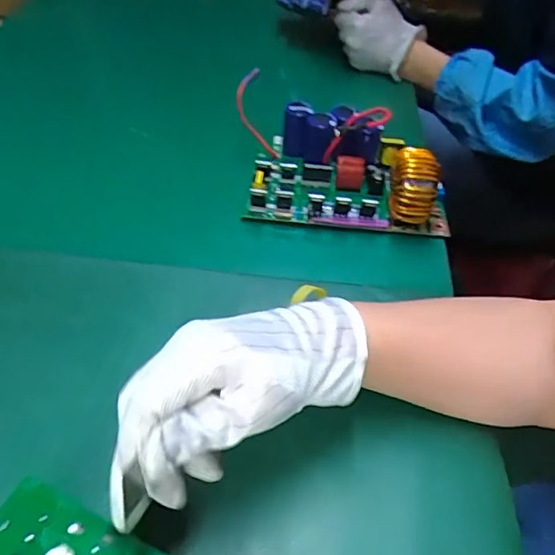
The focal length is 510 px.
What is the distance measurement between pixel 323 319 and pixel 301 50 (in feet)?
1.88

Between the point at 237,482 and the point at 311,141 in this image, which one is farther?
the point at 311,141

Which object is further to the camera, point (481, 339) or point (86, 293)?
point (86, 293)

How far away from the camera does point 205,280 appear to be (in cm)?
43.1

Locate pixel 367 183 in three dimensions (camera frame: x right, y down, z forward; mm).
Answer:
(89, -93, 506)

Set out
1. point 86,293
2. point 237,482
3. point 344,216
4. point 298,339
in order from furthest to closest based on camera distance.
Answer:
point 344,216, point 86,293, point 237,482, point 298,339

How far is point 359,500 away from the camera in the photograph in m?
0.32

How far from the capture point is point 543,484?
0.42m

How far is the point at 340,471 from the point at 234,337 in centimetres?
13.7

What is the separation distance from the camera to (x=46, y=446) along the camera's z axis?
0.32 m

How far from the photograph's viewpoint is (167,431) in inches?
9.04

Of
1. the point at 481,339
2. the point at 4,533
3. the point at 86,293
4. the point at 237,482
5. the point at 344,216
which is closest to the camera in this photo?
the point at 4,533

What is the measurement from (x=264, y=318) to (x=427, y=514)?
16.9 centimetres

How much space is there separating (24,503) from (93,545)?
1.43 inches

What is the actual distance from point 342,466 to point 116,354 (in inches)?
6.75

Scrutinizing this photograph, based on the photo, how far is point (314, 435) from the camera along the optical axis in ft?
1.08

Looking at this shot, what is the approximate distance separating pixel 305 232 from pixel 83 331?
0.705 ft

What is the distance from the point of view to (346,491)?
323 mm

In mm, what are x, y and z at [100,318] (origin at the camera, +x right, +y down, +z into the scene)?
(-131, 31, 379)

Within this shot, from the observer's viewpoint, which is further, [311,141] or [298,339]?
[311,141]

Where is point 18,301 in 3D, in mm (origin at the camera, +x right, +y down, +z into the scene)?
(-200, 19, 395)

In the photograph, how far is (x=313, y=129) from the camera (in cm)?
50.3

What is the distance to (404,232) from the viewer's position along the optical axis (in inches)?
18.72
